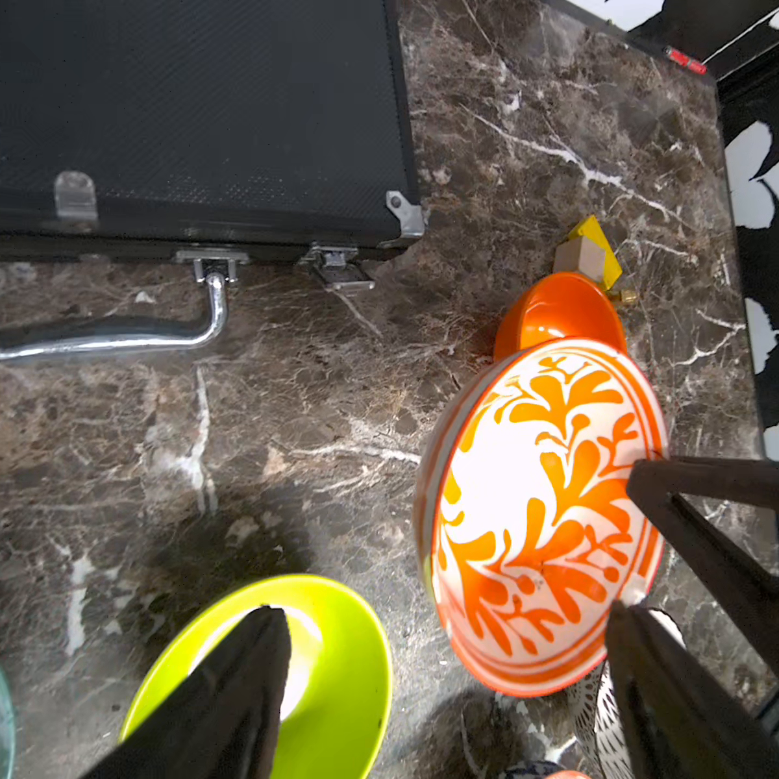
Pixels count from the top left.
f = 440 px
[INFO] delta to the metal handle at column 166, row 333 (gripper frame): left: 140 mm / up: 8 mm / forward: 142 mm
[INFO] forward distance from fingertips along the approach axis to the glossy orange bowl at column 564, row 306: 251 mm
[INFO] side shift to align with the glossy orange bowl at column 564, row 306: right: 88 mm
